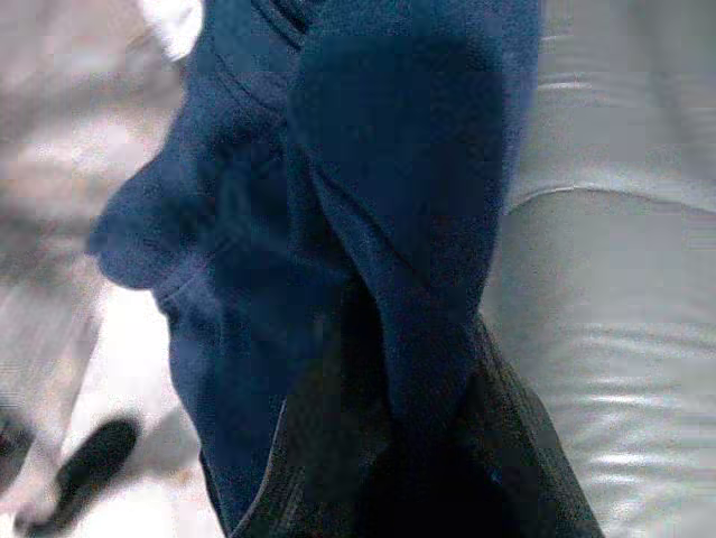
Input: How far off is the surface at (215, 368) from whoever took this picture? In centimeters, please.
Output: 13.1
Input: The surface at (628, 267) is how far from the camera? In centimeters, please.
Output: 41.5
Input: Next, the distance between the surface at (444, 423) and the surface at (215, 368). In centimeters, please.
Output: 8.7
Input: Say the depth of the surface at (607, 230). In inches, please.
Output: 16.9
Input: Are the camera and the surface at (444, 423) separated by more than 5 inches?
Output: No
